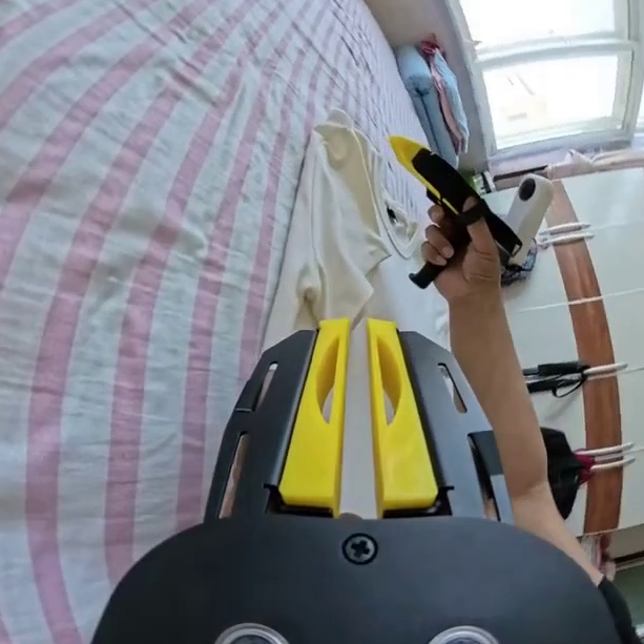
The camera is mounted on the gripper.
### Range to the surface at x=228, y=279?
9.3 inches

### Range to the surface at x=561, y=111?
79.3 inches

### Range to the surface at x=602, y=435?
58.7 inches

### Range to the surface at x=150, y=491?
5.9 inches

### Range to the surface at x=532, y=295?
83.8 inches

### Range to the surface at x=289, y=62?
14.7 inches

